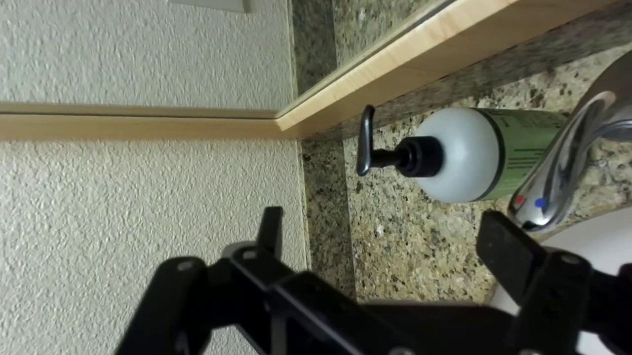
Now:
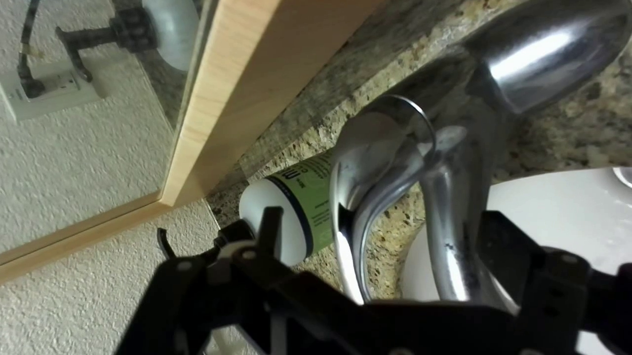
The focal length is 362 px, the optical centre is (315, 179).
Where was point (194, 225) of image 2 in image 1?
[280, 162]
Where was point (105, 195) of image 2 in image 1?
[215, 100]
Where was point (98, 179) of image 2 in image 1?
[215, 83]
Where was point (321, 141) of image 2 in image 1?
hidden
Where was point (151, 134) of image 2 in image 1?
[273, 62]
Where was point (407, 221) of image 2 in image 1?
hidden
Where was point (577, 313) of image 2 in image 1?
on the gripper
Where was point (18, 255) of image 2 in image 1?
[145, 114]
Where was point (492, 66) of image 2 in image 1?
out of view
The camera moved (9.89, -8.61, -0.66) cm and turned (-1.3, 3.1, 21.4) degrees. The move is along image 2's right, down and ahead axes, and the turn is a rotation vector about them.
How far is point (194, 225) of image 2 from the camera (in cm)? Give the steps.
In image 1: (280, 162)
Lens distortion: small
Corrected for the turn = (280, 162) rotated by (1.3, -3.1, -21.4) degrees = (255, 171)
Parallax in x = 255 - 194 = 61 px
Pixels from centre = 255 - 315 = -60 px
Depth = (focal length × move right - pixels from centre × move ahead) / parallax = (362 × 9.89 - (-60) × (-0.66)) / 61 = (3580.18 - 39.6) / 61 = 3540.58 / 61 = 58.0 cm
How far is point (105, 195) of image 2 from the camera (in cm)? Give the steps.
In image 1: (215, 100)
Lens distortion: small
Corrected for the turn = (215, 100) rotated by (1.3, -3.1, -21.4) degrees = (169, 137)
Parallax in x = 169 - 105 = 64 px
Pixels from centre = 169 - 315 = -146 px
Depth = (focal length × move right - pixels from centre × move ahead) / parallax = (362 × 9.89 - (-146) × (-0.66)) / 64 = (3580.18 - 96.36) / 64 = 3483.82 / 64 = 54.4 cm
